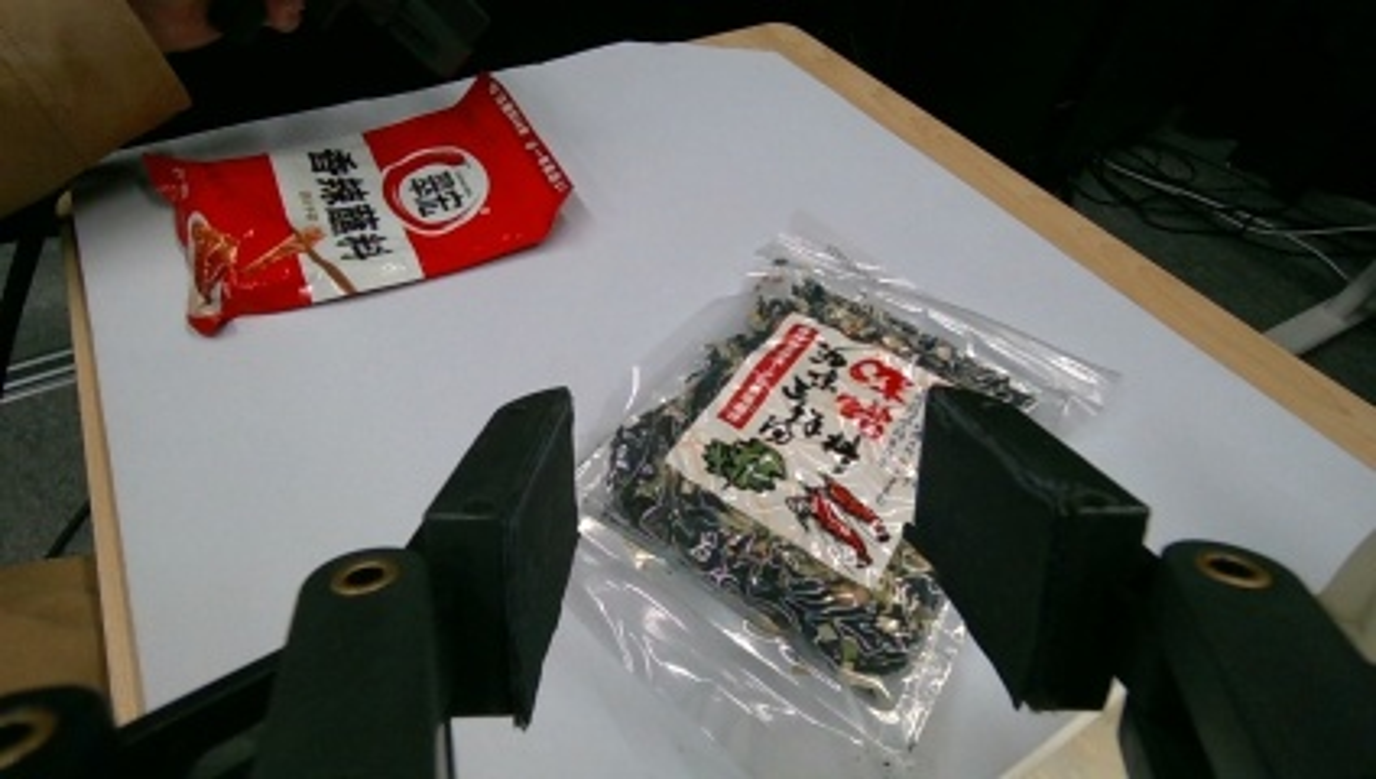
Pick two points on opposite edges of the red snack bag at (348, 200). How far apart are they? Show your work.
Physical span ≈ 20.7 cm
Opposite edges: (182, 243), (547, 150)
Span in pixels = √((547 - 182)² + (243 - 150)²) = 377 px
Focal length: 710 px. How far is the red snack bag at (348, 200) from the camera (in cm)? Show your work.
Distance = focal length · physical span / span in pixels = 710 · 20.7 / 377 = 39.0 cm
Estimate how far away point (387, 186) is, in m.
0.435
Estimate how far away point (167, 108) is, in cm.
40.3
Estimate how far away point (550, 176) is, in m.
0.429
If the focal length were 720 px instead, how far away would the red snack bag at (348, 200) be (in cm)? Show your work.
Distance = focal length · physical span / span in pixels = 720 · 20.7 / 377 = 39.5 cm
